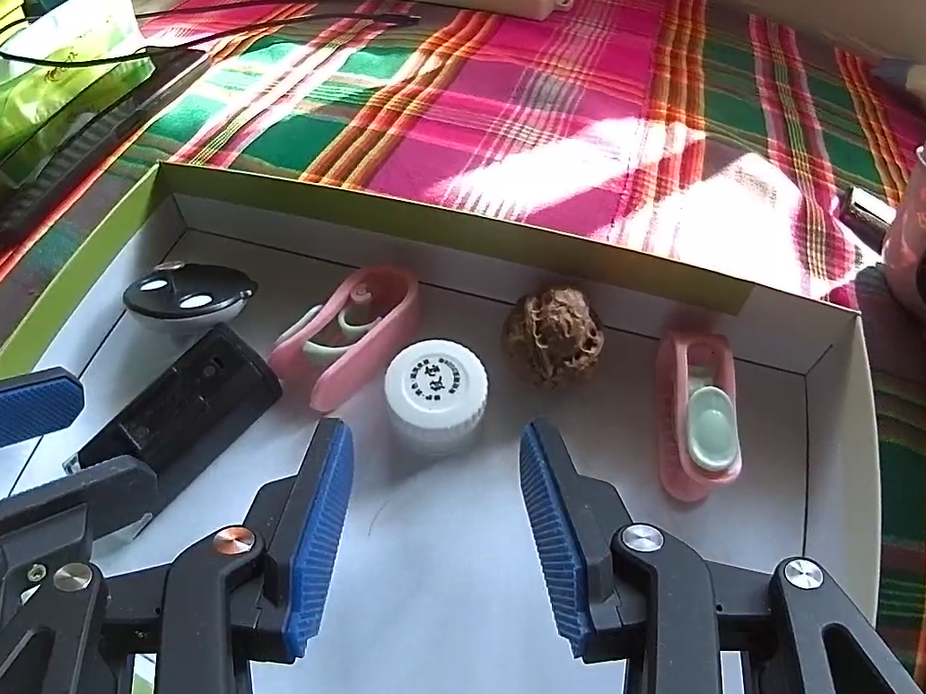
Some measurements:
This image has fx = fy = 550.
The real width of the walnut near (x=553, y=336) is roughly 2.5 cm.
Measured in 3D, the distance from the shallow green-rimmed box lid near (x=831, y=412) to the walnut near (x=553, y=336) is 9.1 cm.
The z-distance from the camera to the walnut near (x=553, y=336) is 13.9 cm.
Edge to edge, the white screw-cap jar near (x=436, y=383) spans 2.6 cm.
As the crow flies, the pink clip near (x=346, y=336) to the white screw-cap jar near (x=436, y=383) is 3.2 cm.
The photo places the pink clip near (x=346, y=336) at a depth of 15.7 cm.
